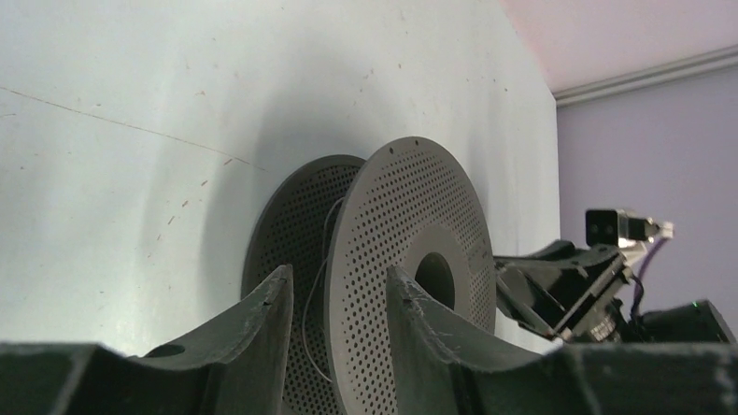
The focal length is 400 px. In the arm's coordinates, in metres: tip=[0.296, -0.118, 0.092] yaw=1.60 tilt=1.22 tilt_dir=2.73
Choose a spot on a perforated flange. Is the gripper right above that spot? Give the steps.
Perforated flange: at (412, 226)
Spot straight below the gripper: (212, 278)
Gap right in the picture ~ 0.089 m
Gap up in the picture ~ 0.029 m
Picture right, in the arm's axes = (cos(yaw), sin(yaw)) = (cos(1.60), sin(1.60)) = (-0.029, 1.000)
Picture up, in the arm's axes = (-sin(yaw), cos(yaw)) = (-1.000, -0.029)
Move = gap right * picture right + gap up * picture up = 0.089 * (-0.029, 1.000) + 0.029 * (-1.000, -0.029) = (-0.032, 0.088) m
Goal = tip + move = (0.296, -0.118) + (-0.032, 0.088) = (0.264, -0.030) m
Distance to move = sqrt((-0.032)**2 + 0.088**2) = 0.094 m
Lined up (within 0.02 m)? 0.094 >= 0.02, so no
